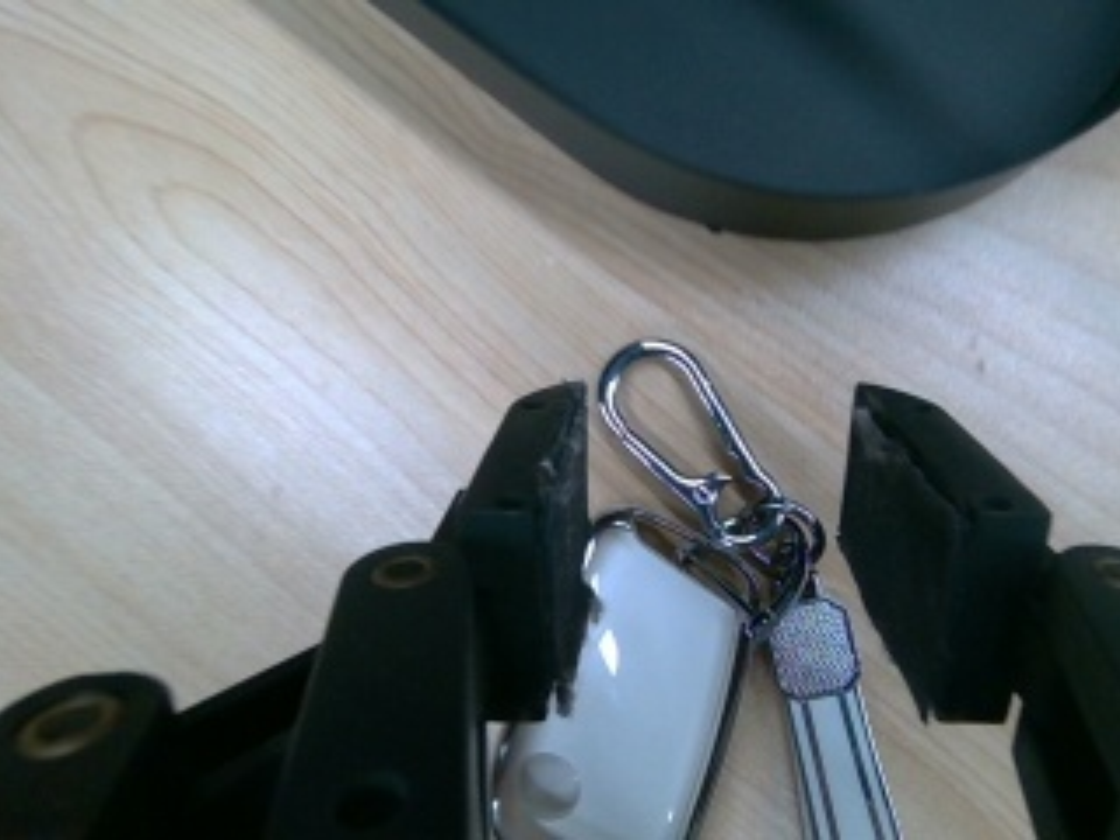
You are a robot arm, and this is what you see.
[request] Give the true size of the silver carabiner clip along its longest axis. Answer in a sentence.
[reply] Lengthwise, the silver carabiner clip comes in at around 0.046 m.
[request] How far into the scene is the key fob at (x=603, y=775), counting from the camera? Answer in a sentence.
[reply] The image puts the key fob at (x=603, y=775) at a depth of 0.137 m.
[request] How far should the jaws open to grab the silver carabiner clip? Answer in a sentence.
[reply] The true width of the silver carabiner clip is 0.019 m.
[request] I need the actual distance from the silver carabiner clip at (x=747, y=530) to the key fob at (x=603, y=775), not the on-screen one. Answer in a sentence.
[reply] From the silver carabiner clip at (x=747, y=530) to the key fob at (x=603, y=775) it is 0.052 m.
[request] what depth is the silver carabiner clip at
Answer in a sentence.
[reply] Seen from the camera, the silver carabiner clip lies at a depth of 0.147 m.
